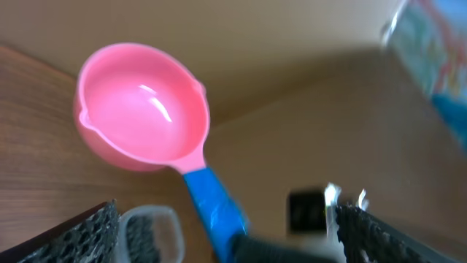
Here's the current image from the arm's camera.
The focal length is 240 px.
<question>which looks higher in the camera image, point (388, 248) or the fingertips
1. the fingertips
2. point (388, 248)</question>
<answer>1</answer>
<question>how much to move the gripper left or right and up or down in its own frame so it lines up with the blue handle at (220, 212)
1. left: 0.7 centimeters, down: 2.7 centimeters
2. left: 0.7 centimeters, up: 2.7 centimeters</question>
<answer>1</answer>
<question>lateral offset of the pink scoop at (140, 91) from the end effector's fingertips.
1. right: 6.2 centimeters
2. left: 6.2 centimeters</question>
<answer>2</answer>
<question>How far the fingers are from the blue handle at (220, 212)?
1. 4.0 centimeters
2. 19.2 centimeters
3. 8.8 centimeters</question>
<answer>1</answer>
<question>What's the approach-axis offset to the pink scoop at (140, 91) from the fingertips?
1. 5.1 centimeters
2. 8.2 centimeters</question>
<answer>2</answer>
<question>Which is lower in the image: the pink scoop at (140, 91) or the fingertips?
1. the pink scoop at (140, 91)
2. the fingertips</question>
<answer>2</answer>
